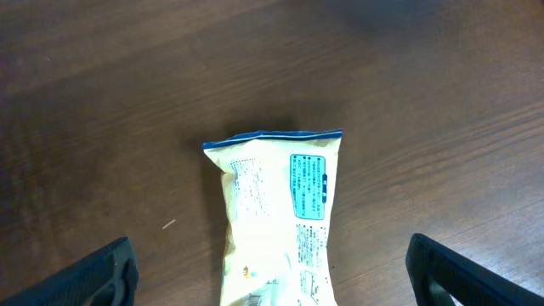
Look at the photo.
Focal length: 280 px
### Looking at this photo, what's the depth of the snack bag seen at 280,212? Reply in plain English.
Measured from the camera, the snack bag seen at 280,212 is 25.6 cm away.

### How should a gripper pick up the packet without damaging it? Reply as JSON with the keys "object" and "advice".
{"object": "packet", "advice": "Close on it gently from both sides and avoid squeezing hard, as it could burst or its contents could be crushed."}

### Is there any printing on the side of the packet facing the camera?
Yes, there is printing.

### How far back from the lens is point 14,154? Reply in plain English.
From the lens, point 14,154 is about 31.8 cm away.

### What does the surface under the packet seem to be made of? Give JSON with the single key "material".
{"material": "wood or a wood-look finish"}

